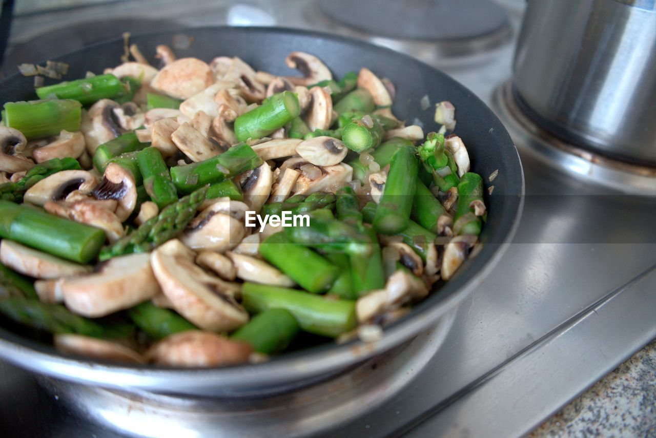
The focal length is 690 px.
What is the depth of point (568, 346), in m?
0.334
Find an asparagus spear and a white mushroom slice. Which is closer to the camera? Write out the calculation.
Asparagus spear: pixel (302, 308), depth ≈ 29.6 cm
White mushroom slice: pixel (199, 350), depth ≈ 25.8 cm
Comparison: 25.8 < 29.6
Closer to the camera: white mushroom slice
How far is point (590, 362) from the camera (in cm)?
32.6
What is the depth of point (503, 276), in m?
0.372
